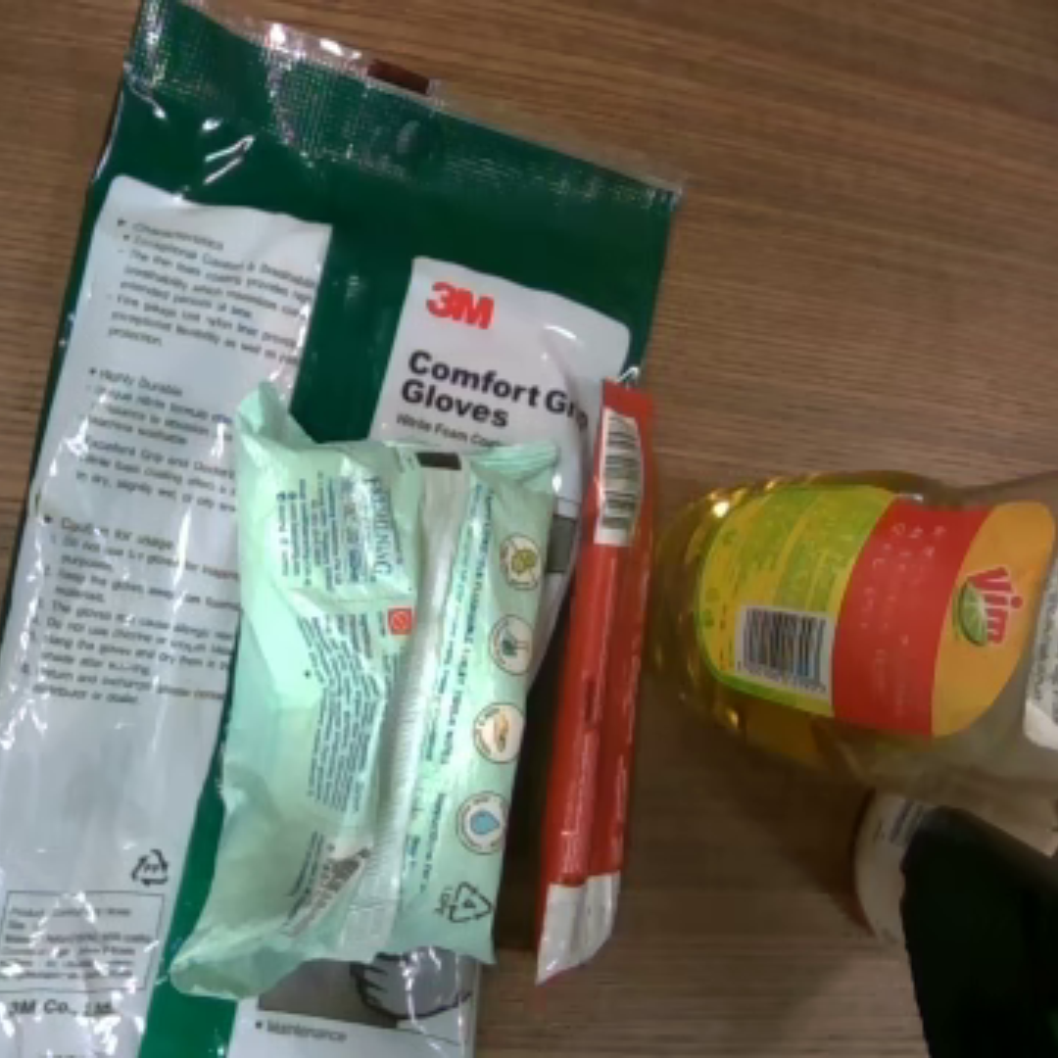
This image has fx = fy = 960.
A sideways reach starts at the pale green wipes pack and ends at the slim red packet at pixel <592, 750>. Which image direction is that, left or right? Right
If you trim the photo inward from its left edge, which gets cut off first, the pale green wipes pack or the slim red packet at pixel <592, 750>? The pale green wipes pack
